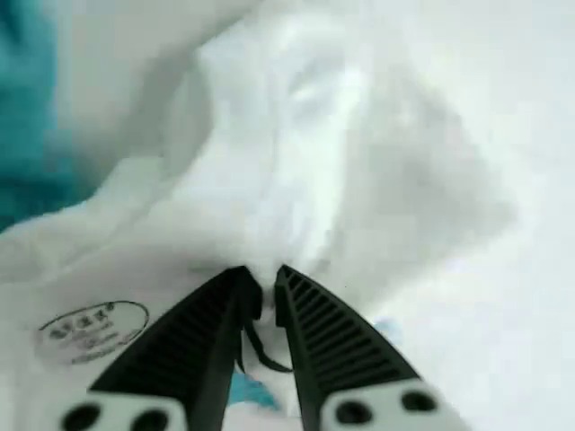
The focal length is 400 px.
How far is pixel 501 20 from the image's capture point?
14.3 cm

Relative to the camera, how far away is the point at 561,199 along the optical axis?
0.170 meters

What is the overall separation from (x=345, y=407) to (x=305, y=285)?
5.5 cm

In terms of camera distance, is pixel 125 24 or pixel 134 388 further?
pixel 125 24

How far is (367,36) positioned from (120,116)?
0.323 ft

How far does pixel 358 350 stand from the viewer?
0.102 meters

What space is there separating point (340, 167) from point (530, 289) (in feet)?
0.341

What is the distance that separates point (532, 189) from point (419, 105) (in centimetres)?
5.8

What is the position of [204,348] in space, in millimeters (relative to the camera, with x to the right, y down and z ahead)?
(-21, 34, 104)

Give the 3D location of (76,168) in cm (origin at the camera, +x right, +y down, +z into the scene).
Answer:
(-8.7, -2.0, 16.8)

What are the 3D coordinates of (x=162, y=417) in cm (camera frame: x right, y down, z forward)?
(-2.5, 3.9, 8.0)

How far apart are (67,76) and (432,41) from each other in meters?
0.135

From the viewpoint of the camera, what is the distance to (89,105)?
158mm

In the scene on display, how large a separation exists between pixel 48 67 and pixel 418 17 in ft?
0.445

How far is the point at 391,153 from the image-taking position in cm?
17.8

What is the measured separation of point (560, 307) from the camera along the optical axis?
7.46 inches

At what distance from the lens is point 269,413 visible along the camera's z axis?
0.215 metres

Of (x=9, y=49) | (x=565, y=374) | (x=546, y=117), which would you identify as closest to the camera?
(x=9, y=49)

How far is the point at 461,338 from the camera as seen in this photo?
19.6 centimetres

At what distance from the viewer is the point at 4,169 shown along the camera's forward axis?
0.502 ft

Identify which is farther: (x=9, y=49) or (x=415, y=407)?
(x=9, y=49)

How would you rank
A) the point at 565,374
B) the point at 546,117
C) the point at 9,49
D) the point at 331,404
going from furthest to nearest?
the point at 565,374
the point at 546,117
the point at 9,49
the point at 331,404

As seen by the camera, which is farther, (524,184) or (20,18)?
(524,184)
